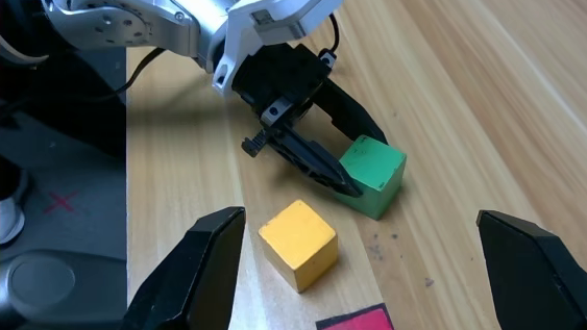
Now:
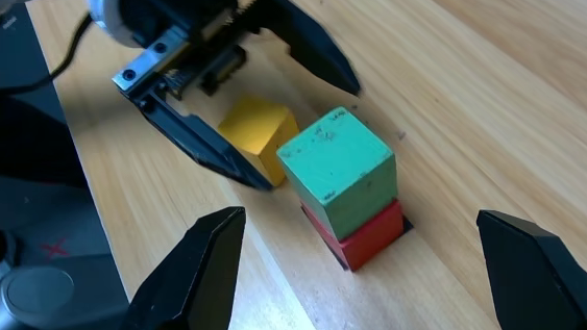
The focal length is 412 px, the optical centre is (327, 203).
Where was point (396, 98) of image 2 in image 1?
[435, 233]
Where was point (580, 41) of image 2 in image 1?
out of view
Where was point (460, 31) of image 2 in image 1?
[514, 186]
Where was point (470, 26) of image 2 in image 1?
[525, 184]
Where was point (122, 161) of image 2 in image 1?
[162, 200]
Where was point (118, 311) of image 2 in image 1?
[106, 322]
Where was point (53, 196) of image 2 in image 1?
[78, 149]
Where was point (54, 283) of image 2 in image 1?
[57, 278]
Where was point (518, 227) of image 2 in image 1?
on the gripper
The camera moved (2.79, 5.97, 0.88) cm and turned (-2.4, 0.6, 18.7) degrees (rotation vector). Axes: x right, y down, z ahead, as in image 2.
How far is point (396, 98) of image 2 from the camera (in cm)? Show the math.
Match in image 1: (435, 233)
Lens distortion: small
Corrected for the turn = (435, 233) rotated by (2.4, -0.6, -18.7) degrees = (432, 181)
Shift in y = 181 - 98 = 83 px
Pixels from centre = 181 - 203 = -22 px
Depth = (focal length * move down - pixels from centre * move ahead) / shift = (412 * 5.97 - (-22) * 0.88) / 83 = (2459.64 - (-19.36)) / 83 = 2479 / 83 = 29.9 cm
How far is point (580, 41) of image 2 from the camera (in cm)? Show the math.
Match in image 1: out of view, so can't triangulate
Depth by eye ≈ 28.7 cm
